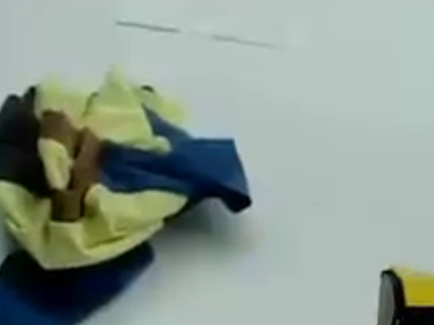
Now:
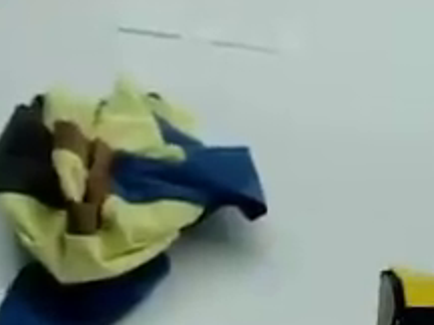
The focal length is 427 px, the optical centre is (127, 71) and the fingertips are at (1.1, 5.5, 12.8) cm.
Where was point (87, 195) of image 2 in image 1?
[71, 184]
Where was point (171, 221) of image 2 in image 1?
[155, 211]
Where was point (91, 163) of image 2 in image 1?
[77, 153]
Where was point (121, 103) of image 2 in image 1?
[112, 95]
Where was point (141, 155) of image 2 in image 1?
[129, 146]
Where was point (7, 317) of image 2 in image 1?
out of view
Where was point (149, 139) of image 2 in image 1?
[138, 130]
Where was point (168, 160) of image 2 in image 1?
[155, 151]
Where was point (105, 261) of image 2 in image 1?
[87, 249]
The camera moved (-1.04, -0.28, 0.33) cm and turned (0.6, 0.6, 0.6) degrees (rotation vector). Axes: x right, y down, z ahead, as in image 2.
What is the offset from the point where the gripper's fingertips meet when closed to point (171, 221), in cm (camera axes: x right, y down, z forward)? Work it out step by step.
Same point in image 1: (155, 211)
Lens distortion: small
Corrected for the turn = (155, 211) rotated by (-0.6, -0.6, -0.6) degrees = (152, 216)
Disparity in x = 152 − 171 = -19 px
Pixels from centre = 152 − 127 = 25 px
Depth = (focal length × move right − pixels from centre × move ahead) / disparity = (427 × (-1.04) − 25 × 0.33) / (-19) = (-444.08 − 8.25) / (-19) = -452.33 / (-19) = 23.8 cm
Right of the camera ≈ 2.6 cm
Down from the camera ≈ 8.8 cm
From the fingertips = (right, down, depth) − fingertips = (2.6, 8.8, 23.8) − (1.1, 5.5, 12.8) = (1.5, 3.3, 11.0) cm
Is that point where the fingertips would close? no
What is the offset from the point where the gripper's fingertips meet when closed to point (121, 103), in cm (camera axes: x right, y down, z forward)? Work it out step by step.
Same point in image 1: (112, 95)
Lens distortion: small
Corrected for the turn = (112, 95) rotated by (-0.6, -0.6, -0.6) degrees = (108, 100)
Disparity in x = 108 − 121 = -13 px
Pixels from centre = 108 − 127 = -19 px
Depth = (focal length × move right − pixels from centre × move ahead) / disparity = (427 × (-1.04) − (-19) × 0.33) / (-13) = (-444.08 − (-6.27)) / (-13) = -437.81 / (-13) = 33.7 cm
Right of the camera = (x − centre x) × depth / focal length = (121 − 127) × 33.7 / 427 = -0.5 cm
Down from the camera = (y − centre y) × depth / focal length = (103 − 71) × 33.7 / 427 = 2.5 cm
From the fingertips = (right, down, depth) − fingertips = (-0.5, 2.5, 33.7) − (1.1, 5.5, 12.8) = (-1.6, -3.0, 20.9) cm
Is that point where the fingertips would close? no
